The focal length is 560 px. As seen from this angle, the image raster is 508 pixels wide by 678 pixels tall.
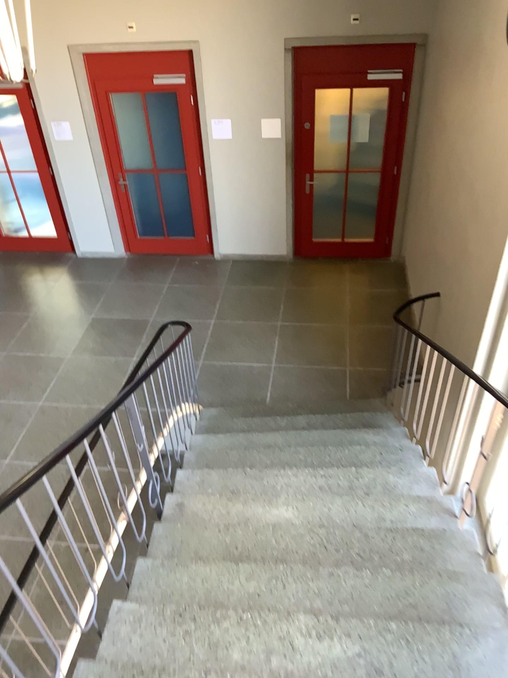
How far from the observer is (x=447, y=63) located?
4543 millimetres

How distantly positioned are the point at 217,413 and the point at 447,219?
238cm

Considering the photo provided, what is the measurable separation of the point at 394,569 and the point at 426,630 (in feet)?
1.49

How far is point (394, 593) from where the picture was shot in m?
2.42

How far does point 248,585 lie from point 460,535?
1.13 metres

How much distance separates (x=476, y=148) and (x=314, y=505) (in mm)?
2449

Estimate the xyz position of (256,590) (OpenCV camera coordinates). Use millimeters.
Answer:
(16, 1115, 2434)

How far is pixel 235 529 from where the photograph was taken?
2.94 metres

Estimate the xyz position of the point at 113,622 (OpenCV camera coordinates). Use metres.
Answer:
(-0.54, 1.13, 2.19)

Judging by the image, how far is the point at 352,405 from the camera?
486 cm

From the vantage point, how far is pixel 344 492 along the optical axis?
3.28 metres

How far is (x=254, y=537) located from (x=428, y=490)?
1.13 metres

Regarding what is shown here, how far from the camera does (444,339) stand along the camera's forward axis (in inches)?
167

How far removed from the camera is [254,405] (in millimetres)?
4797

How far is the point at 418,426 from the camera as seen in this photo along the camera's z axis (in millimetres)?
3854

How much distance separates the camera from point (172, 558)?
8.93 feet

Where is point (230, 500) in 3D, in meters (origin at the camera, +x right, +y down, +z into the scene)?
(-0.13, 0.96, 3.22)
